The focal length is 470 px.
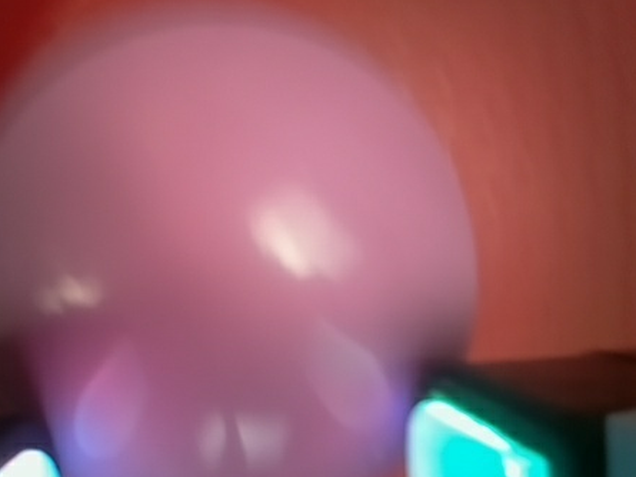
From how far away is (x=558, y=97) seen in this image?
10.6 centimetres

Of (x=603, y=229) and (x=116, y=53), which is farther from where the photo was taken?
(x=603, y=229)

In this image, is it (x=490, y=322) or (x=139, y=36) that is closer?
(x=139, y=36)

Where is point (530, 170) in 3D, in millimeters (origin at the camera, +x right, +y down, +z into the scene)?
(44, -14, 104)

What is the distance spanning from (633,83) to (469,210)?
1.99 inches

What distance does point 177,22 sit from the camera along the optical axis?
8.3cm

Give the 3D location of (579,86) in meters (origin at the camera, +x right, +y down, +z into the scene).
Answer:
(0.056, -0.033, 0.107)

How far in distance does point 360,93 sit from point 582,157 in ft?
0.171

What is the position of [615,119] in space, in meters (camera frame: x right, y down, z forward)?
(0.065, -0.026, 0.110)

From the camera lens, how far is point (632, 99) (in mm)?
111

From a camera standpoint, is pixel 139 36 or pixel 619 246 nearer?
pixel 139 36

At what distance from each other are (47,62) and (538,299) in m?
0.108

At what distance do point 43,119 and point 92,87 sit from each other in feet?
0.033

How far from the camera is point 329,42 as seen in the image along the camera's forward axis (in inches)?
3.59

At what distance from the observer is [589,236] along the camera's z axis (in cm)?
10.9

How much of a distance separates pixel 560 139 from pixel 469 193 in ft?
0.080

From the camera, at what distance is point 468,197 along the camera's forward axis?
0.330ft

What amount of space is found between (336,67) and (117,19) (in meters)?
0.041

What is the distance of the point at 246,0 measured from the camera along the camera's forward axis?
0.087m

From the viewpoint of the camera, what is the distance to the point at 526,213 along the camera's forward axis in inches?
4.11

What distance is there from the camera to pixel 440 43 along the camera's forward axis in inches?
3.86
